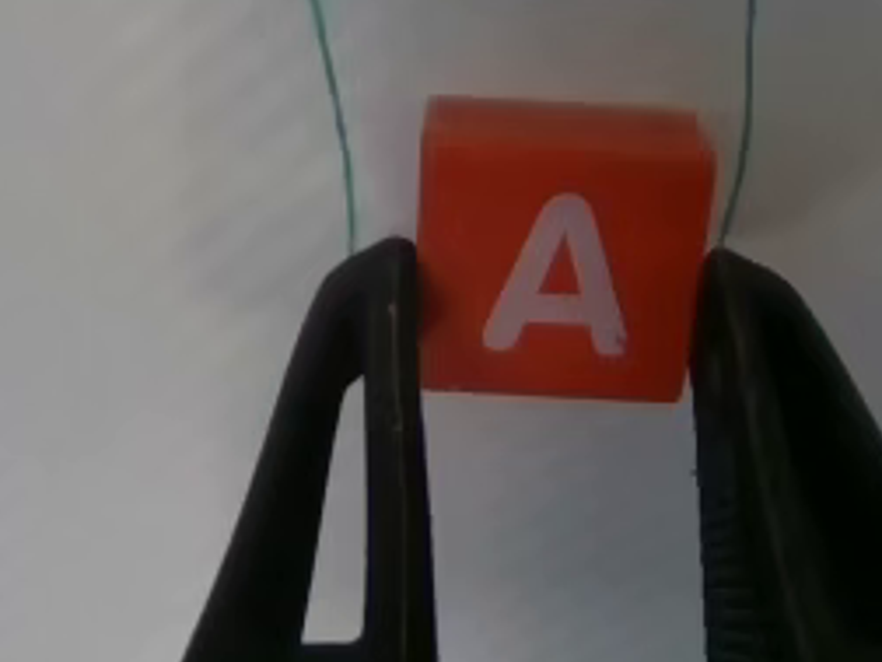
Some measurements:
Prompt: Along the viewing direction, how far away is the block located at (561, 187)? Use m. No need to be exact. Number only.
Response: 0.11

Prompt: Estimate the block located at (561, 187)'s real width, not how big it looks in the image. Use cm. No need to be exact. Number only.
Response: 3

